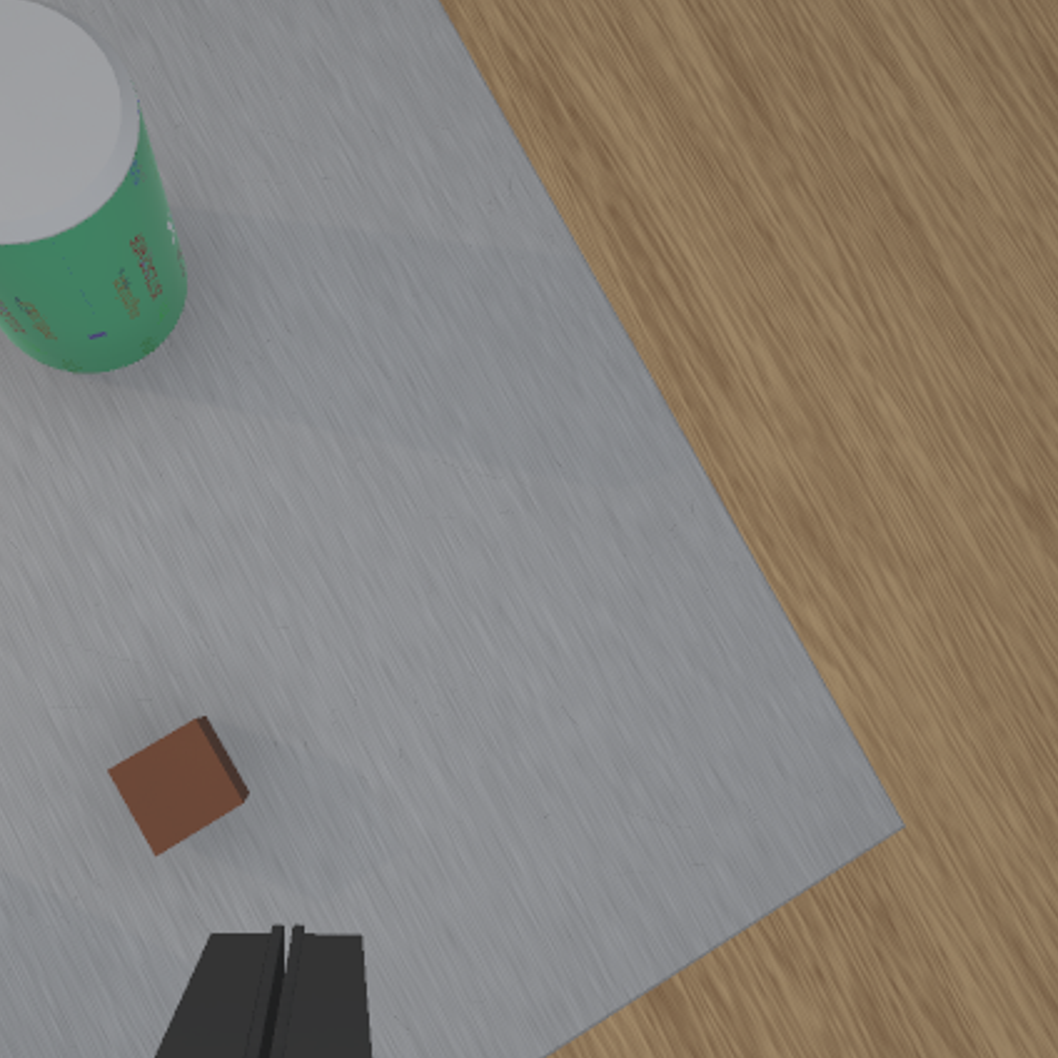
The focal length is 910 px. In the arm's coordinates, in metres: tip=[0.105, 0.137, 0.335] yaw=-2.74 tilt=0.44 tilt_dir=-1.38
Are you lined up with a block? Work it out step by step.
Block: pixel (180, 784)
Where the gripper would land: (304, 773)
Error right in the image ≈ -0.039 m
Error up in the image ≈ -0.001 m
Image right, in the arm's axes = (cos(yaw), sin(yaw)) = (cos(-2.74), sin(-2.74)) = (-0.920, -0.391)
Image up, in the arm's axes = (-sin(yaw), cos(yaw)) = (0.391, -0.920)
Move = error right × image right + error up × image up = -0.039 × (-0.920, -0.391) + (-0.001) × (0.391, -0.920) = (0.035, 0.016) m
Target = tip + move = (0.105, 0.137) + (0.035, 0.016) = (0.140, 0.153) m
Distance to move = √(0.035² + 0.016²) = 0.038 m
Lined up (within 0.02 m)? 0.038 ≥ 0.02, so no
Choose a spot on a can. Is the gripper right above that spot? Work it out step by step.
Can: pixel (28, 175)
Where the gripper would land: (304, 773)
Error right in the image ≈ -0.077 m
Error up in the image ≈ 0.166 m
Image right, in the arm's axes = (cos(yaw), sin(yaw)) = (cos(-2.74), sin(-2.74)) = (-0.920, -0.391)
Image up, in the arm's axes = (-sin(yaw), cos(yaw)) = (0.391, -0.920)
Move = error right × image right + error up × image up = -0.077 × (-0.920, -0.391) + 0.166 × (0.391, -0.920) = (0.136, -0.123) m
Target = tip + move = (0.105, 0.137) + (0.136, -0.123) = (0.241, 0.014) m
Distance to move = √(0.136² + (-0.123)²) = 0.183 m
Lined up (within 0.02 m)? 0.183 ≥ 0.02, so no
